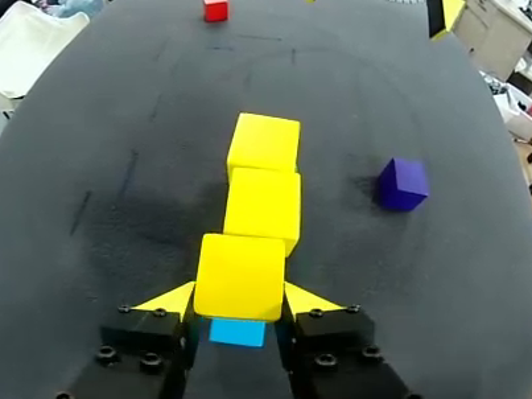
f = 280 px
(1) To list the purple cube located at column 401, row 188 after the yellow cube located at column 240, row 270 when naming things across the image from one edge to the other, which edge, left or right, do you begin at? Return JSON.
Solution: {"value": "left"}
(2) A robot reported the end blue cube located at column 226, row 332 as the less distant object compared with the red cube located at column 214, row 3. Was that report accurate? Return JSON.
Solution: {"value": "yes"}
(3) Making a two-panel strip of the purple cube located at column 401, row 188 and the red cube located at column 214, row 3 arranged as they are in the photo, which panel goes on the left, the red cube located at column 214, row 3 or the purple cube located at column 401, row 188? Return JSON.
Solution: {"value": "the red cube"}
(4) A helper must lay a rope straight from the camera to one object. Which requires the shortest rope, the end blue cube located at column 226, row 332 or the red cube located at column 214, row 3? Return JSON.
Solution: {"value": "the end blue cube"}
(5) For which would a laser rangefinder at the camera measure a longer light flight time: the yellow cube located at column 240, row 270 or the purple cube located at column 401, row 188? Return JSON.
Solution: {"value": "the purple cube"}
